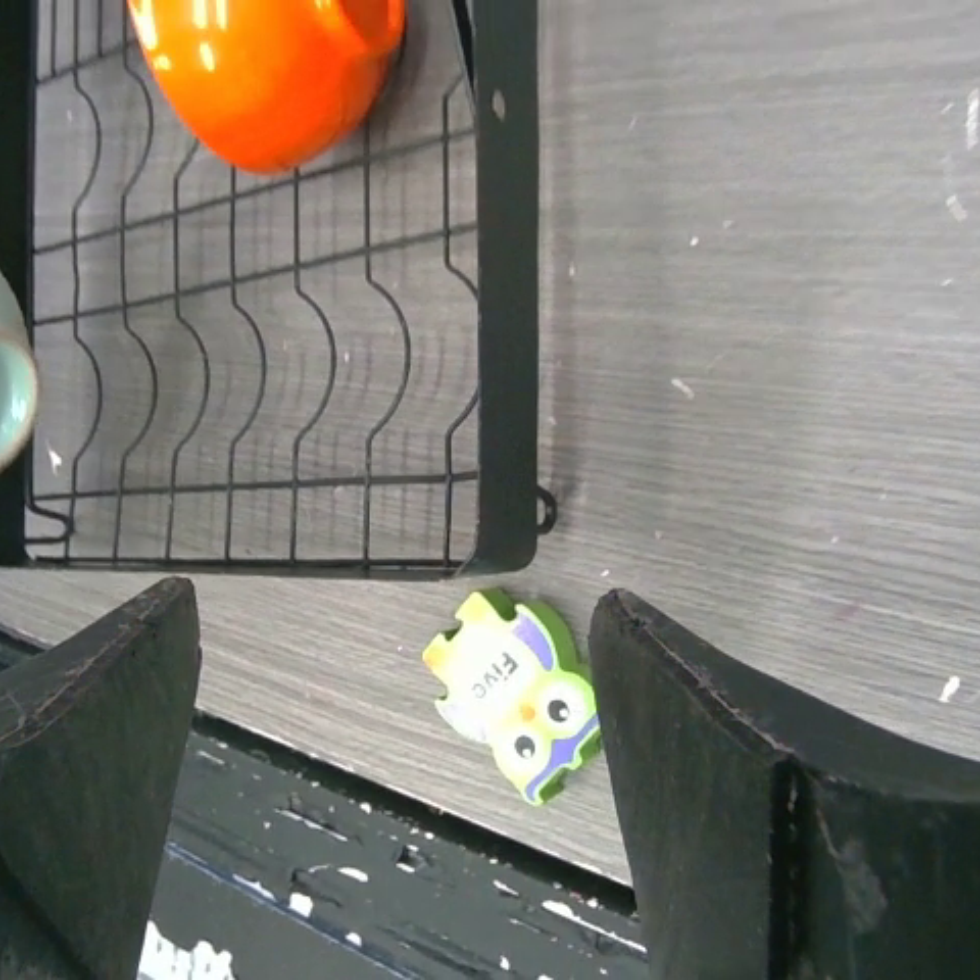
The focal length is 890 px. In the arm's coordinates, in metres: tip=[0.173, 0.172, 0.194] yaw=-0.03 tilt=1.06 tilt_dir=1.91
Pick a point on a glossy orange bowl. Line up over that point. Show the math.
Glossy orange bowl: pixel (266, 66)
Going straight down, the gripper lands at: (681, 588)
Error right in the image ≈ -0.108 m
Error up in the image ≈ 0.174 m
Image right, in the arm's axes = (cos(yaw), sin(yaw)) = (cos(-0.03), sin(-0.03)) = (1.000, -0.030)
Image up, in the arm's axes = (-sin(yaw), cos(yaw)) = (0.030, 1.000)
Move = error right · image right + error up · image up = -0.108 · (1.000, -0.030) + 0.174 · (0.030, 1.000) = (-0.103, 0.177) m
Target = tip + move = (0.173, 0.172) + (-0.103, 0.177) = (0.070, 0.349) m
Distance to move = √((-0.103)² + 0.177²) = 0.205 m
Lined up already (within 0.02 m)? 0.205 ≥ 0.02, so no
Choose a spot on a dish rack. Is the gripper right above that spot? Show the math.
Dish rack: pixel (284, 321)
Going straight down, the gripper lands at: (681, 588)
Error right in the image ≈ -0.172 m
Error up in the image ≈ 0.117 m
Image right, in the arm's axes = (cos(yaw), sin(yaw)) = (cos(-0.03), sin(-0.03)) = (1.000, -0.030)
Image up, in the arm's axes = (-sin(yaw), cos(yaw)) = (0.030, 1.000)
Move = error right · image right + error up · image up = -0.172 · (1.000, -0.030) + 0.117 · (0.030, 1.000) = (-0.168, 0.122) m
Target = tip + move = (0.173, 0.172) + (-0.168, 0.122) = (0.005, 0.294) m
Distance to move = √((-0.168)² + 0.122²) = 0.208 m
Lined up (within 0.02 m)? 0.208 ≥ 0.02, so no
